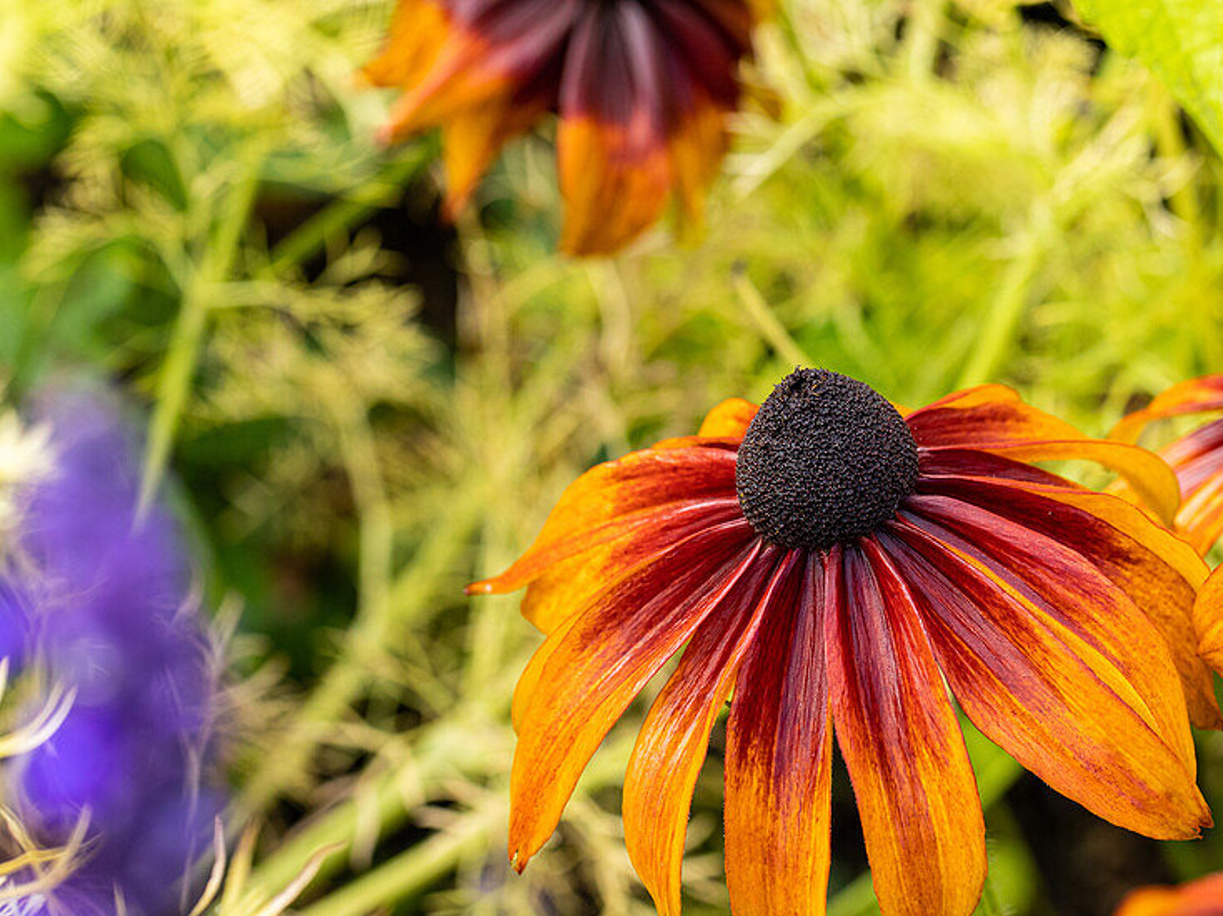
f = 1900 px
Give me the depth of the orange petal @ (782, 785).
20.3 cm

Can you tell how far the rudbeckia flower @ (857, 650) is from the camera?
20.9 cm

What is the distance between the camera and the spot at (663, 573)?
22.1 cm

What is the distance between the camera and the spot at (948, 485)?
22.5 cm

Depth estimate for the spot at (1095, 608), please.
20.7 cm

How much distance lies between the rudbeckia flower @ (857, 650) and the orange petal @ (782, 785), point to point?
1.8 cm

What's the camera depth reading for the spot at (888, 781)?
19.9 cm

